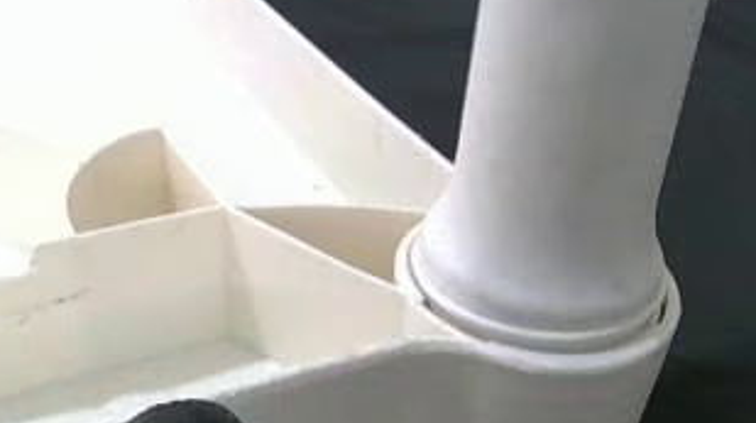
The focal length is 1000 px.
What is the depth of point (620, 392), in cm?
19.1
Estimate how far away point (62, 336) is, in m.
0.197
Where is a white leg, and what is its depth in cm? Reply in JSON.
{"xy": [534, 253], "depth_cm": 17.5}
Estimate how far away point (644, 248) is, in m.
0.185
